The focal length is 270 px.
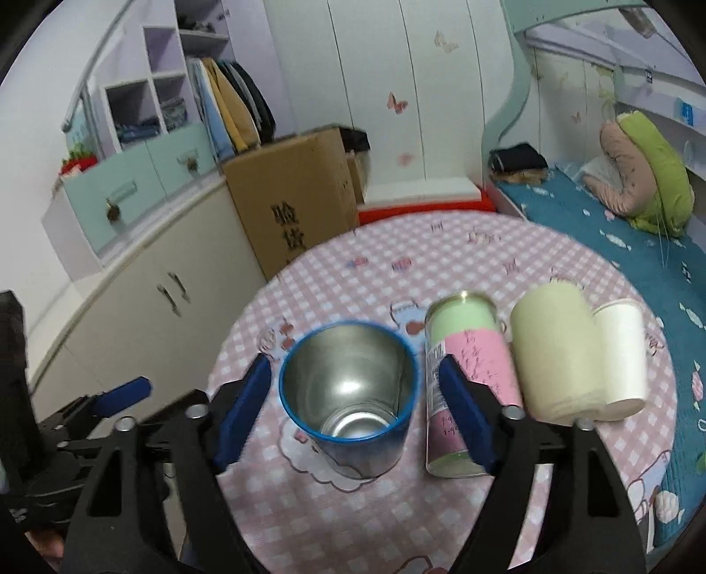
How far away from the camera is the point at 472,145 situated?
53.55 inches

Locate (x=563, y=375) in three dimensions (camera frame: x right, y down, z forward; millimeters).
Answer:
(137, 57, 131)

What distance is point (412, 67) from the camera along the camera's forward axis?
1117 millimetres

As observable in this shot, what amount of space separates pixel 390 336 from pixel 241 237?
1.105 metres

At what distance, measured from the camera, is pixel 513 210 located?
107.3cm

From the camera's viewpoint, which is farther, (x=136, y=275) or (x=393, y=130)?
(x=393, y=130)

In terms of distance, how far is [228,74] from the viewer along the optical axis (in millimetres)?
948

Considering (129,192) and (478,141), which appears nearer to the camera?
(129,192)

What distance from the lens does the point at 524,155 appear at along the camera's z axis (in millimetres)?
1116

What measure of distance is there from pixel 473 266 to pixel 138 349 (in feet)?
2.622

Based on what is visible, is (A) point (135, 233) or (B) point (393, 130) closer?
(A) point (135, 233)

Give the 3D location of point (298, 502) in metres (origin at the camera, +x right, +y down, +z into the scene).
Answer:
(-0.040, 0.163, 0.157)

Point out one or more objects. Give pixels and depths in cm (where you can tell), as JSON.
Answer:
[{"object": "white cup", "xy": [622, 353]}, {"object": "pink-and-green can", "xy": [483, 357], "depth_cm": 15.7}, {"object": "cream cup", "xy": [556, 349], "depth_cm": 14.4}]

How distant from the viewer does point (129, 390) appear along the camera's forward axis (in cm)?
14.9

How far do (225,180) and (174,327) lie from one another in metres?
0.634

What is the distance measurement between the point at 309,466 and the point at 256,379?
138 millimetres

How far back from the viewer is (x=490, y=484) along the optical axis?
139 mm

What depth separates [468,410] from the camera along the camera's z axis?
80 millimetres
